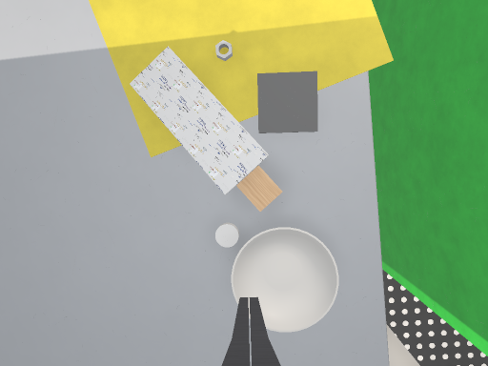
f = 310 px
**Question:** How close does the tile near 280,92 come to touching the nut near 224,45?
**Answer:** 5.1 cm.

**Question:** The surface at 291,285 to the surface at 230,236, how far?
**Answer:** 13.4 cm.

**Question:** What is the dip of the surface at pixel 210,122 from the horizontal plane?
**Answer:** 11 degrees.

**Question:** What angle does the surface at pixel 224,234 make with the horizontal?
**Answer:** 0 degrees.

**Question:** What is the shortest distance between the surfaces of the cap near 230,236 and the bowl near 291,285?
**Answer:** 2.1 cm.

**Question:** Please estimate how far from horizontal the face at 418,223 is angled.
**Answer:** 90 degrees.

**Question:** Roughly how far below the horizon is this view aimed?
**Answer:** 86 degrees.

